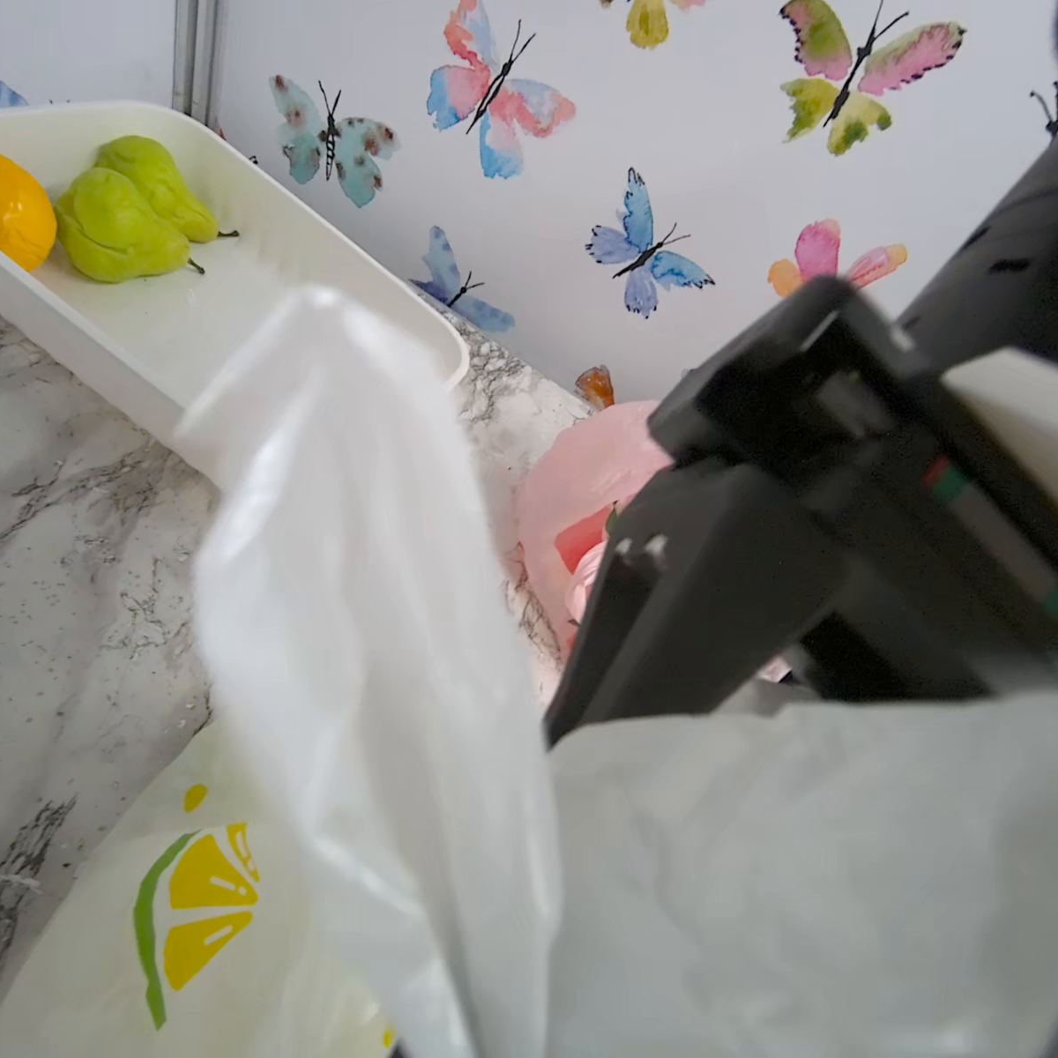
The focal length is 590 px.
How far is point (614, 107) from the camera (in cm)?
57.8
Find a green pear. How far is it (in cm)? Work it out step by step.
Location: (121, 244)
Endpoints: (80, 272), (149, 204)
Size in pixels = √((149 − 80)² + (272 − 204)²) = 97 px
Real size ≈ 7.0 cm
Depth = focal length × real size / size in pixels = 590 × 7.0 / 97 = 42.6 cm
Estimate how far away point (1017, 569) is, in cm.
8.0
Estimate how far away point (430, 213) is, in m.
0.691
